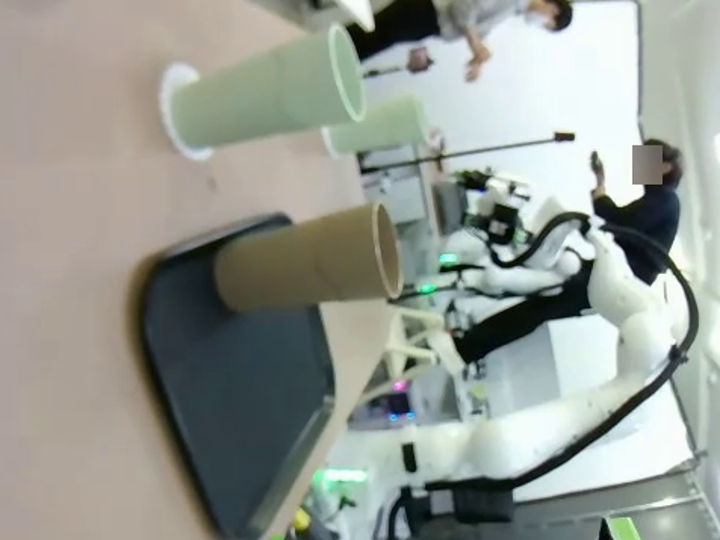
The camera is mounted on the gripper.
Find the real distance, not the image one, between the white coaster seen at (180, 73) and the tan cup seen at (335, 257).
23.6 centimeters
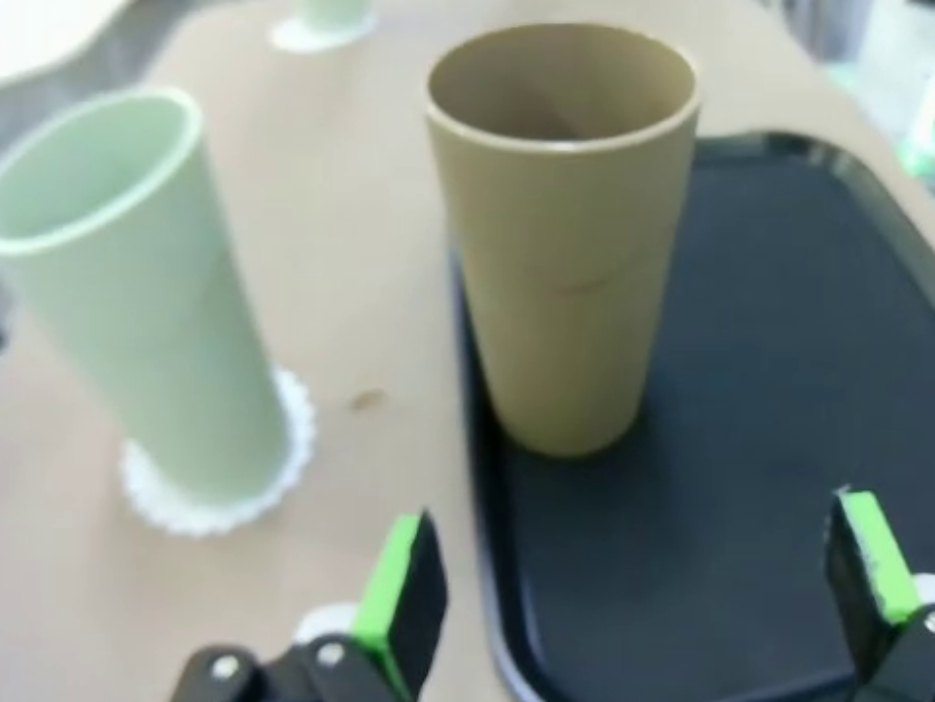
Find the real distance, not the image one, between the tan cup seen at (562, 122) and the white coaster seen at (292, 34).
47.8 centimeters
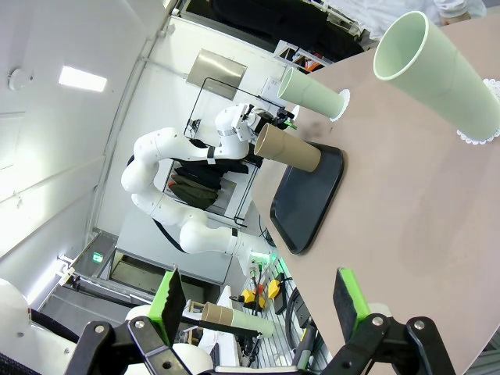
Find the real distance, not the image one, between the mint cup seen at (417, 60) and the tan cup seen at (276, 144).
46.5 centimeters
